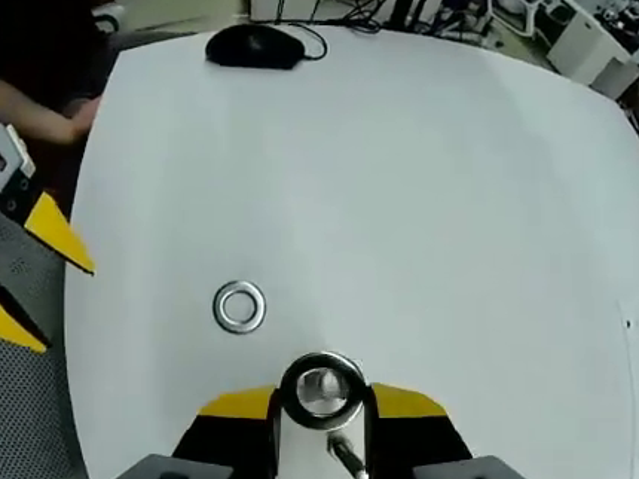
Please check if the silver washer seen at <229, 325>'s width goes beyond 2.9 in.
nope
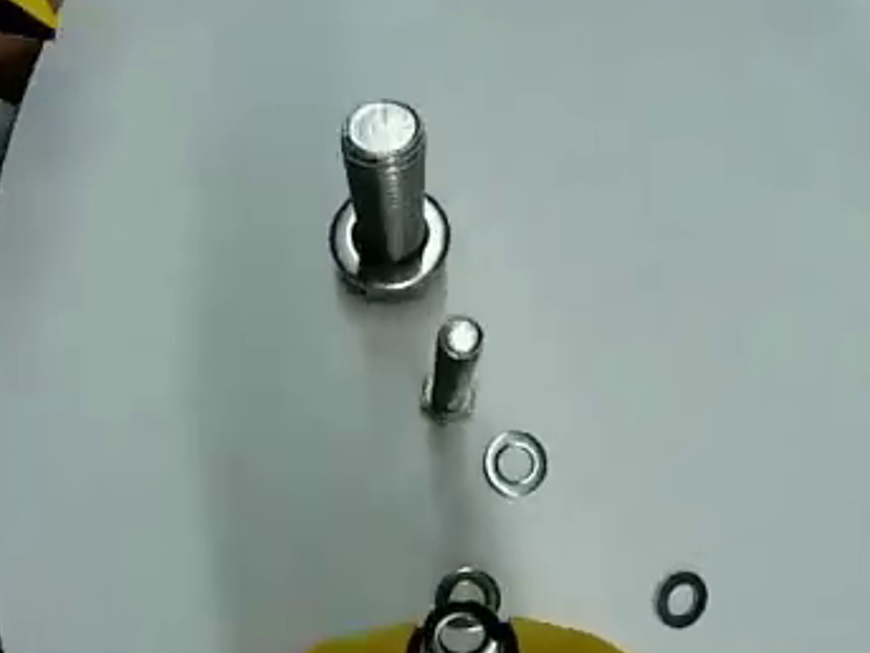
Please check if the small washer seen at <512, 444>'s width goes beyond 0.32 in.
yep
